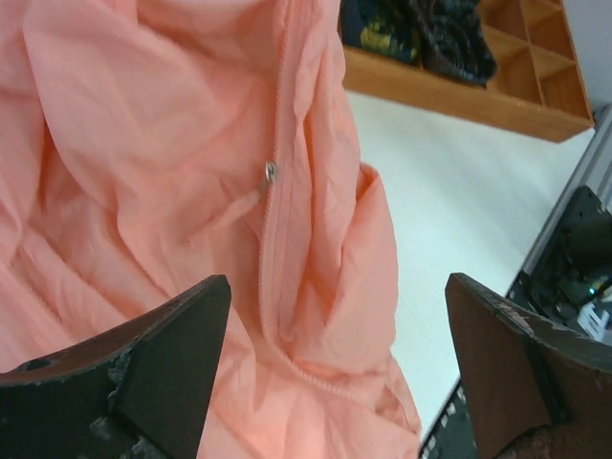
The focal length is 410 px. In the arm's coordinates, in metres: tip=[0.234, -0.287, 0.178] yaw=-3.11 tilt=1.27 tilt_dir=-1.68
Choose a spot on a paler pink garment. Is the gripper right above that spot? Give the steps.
Paler pink garment: at (120, 107)
Where the gripper would land: (247, 330)
Error right in the image ≈ -0.091 m
Error up in the image ≈ 0.104 m
Image right, in the arm's axes = (cos(yaw), sin(yaw)) = (cos(-3.11), sin(-3.11)) = (-1.000, -0.032)
Image up, in the arm's axes = (-sin(yaw), cos(yaw)) = (0.032, -1.000)
Move = error right × image right + error up × image up = -0.091 × (-1.000, -0.032) + 0.104 × (0.032, -1.000) = (0.094, -0.101) m
New position = tip + move = (0.234, -0.287) + (0.094, -0.101) = (0.328, -0.388) m
Length of the move = √(0.094² + (-0.101)²) = 0.138 m
Lined up (within 0.02 m)? 0.138 ≥ 0.02, so no
